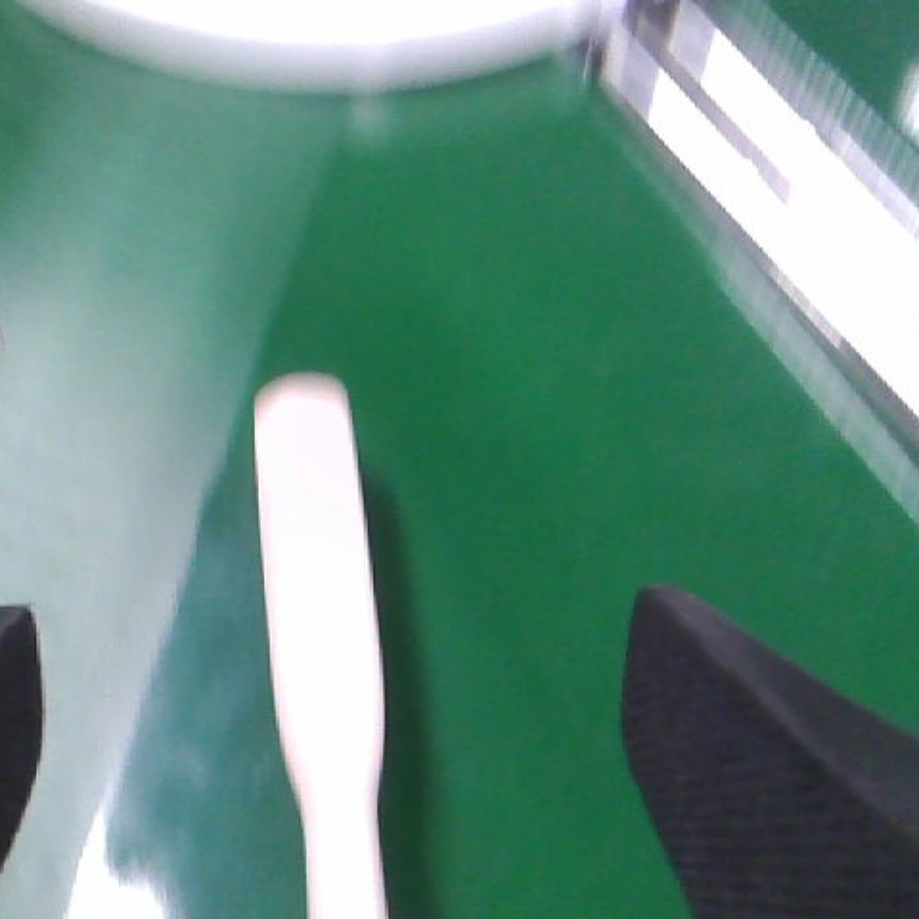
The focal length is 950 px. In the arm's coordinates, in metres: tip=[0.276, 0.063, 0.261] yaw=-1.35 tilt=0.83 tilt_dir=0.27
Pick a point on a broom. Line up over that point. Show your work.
Broom: pixel (318, 575)
Where the gripper would land: (349, 804)
Offset right in the picture ≈ -0.011 m
Offset up in the picture ≈ 0.076 m
Picture right, in the arm's axes = (cos(yaw), sin(yaw)) = (cos(-1.35), sin(-1.35)) = (0.219, -0.976)
Picture up, in the arm's axes = (-sin(yaw), cos(yaw)) = (0.976, 0.219)
Move = offset right × picture right + offset up × picture up = -0.011 × (0.219, -0.976) + 0.076 × (0.976, 0.219) = (0.072, 0.027) m
Target = tip + move = (0.276, 0.063) + (0.072, 0.027) = (0.348, 0.090) m
Length of the move = √(0.072² + 0.027²) = 0.077 m
Lined up before the move (within 0.02 m)? 0.077 ≥ 0.02, so no
